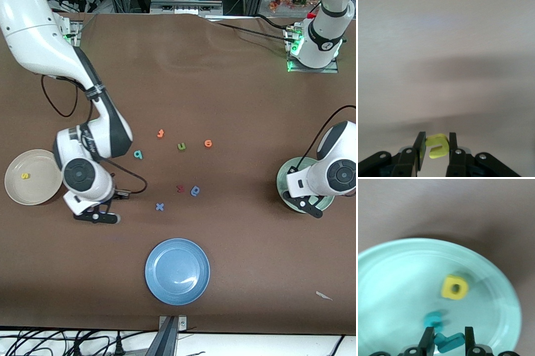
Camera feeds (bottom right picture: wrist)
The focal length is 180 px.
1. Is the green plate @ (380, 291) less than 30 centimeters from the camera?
Yes
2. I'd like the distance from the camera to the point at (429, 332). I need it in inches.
5.8
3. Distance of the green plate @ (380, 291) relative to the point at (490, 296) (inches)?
4.5
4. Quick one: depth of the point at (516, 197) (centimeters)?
15.9
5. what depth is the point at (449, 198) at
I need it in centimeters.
16.0
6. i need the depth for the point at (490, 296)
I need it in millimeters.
184
